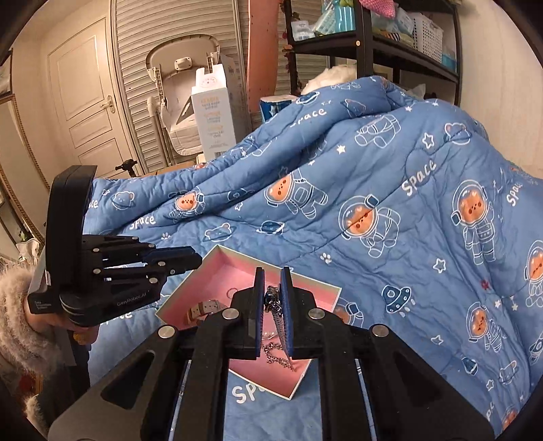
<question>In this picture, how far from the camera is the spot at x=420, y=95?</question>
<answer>25.3 inches</answer>
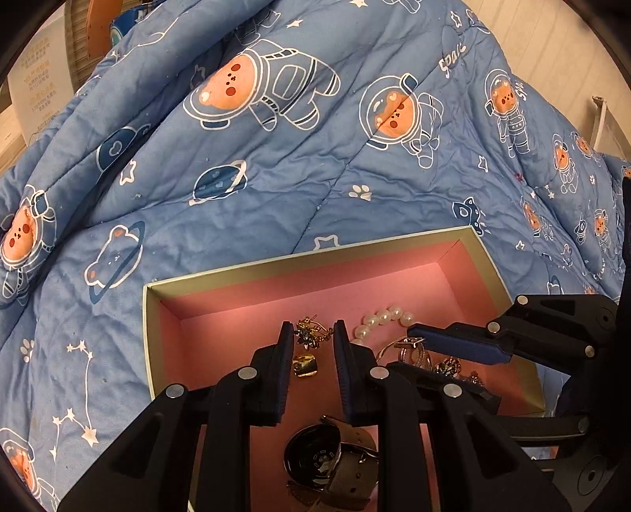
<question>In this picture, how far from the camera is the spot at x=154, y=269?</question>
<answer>5.3 inches</answer>
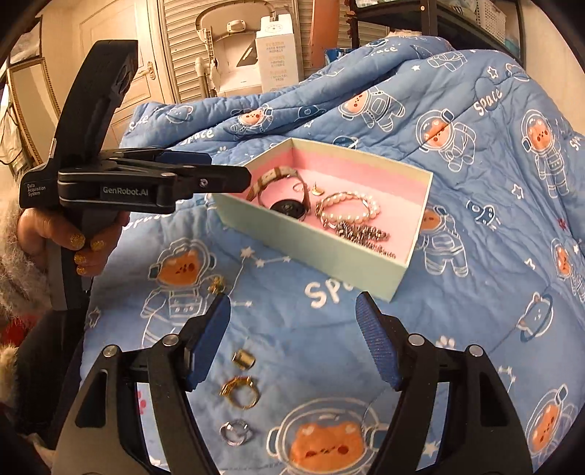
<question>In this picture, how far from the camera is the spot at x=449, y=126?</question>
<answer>9.8 inches</answer>
